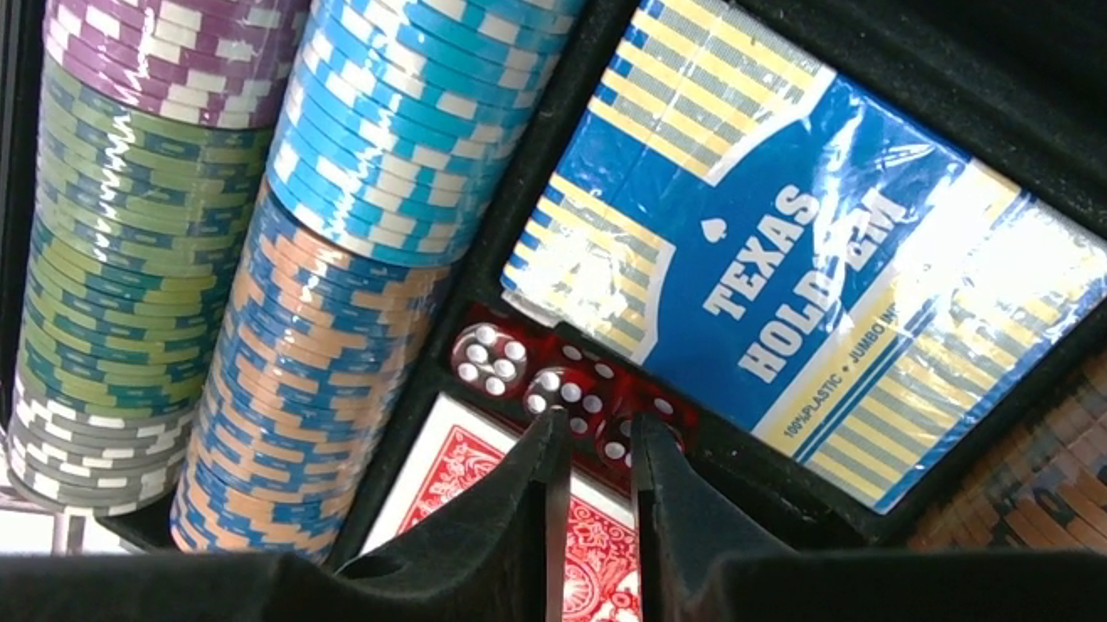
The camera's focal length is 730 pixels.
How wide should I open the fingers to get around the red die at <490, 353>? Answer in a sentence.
Side to side, the width of the red die at <490, 353> is about 16 mm.

